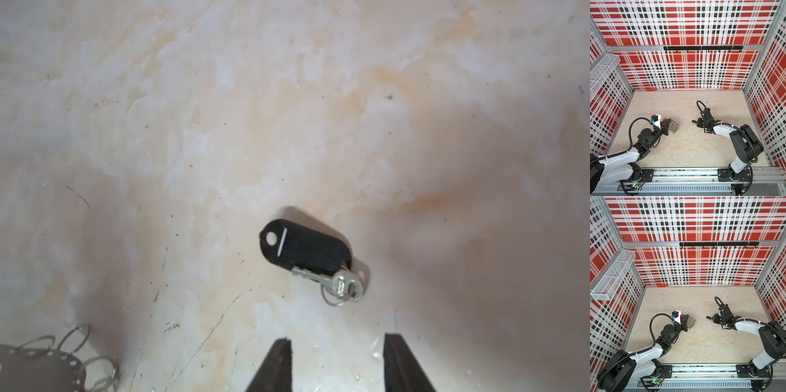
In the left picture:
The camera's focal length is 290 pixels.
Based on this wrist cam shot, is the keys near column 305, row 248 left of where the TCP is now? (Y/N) Y
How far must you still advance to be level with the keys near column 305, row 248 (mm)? about 55 millimeters
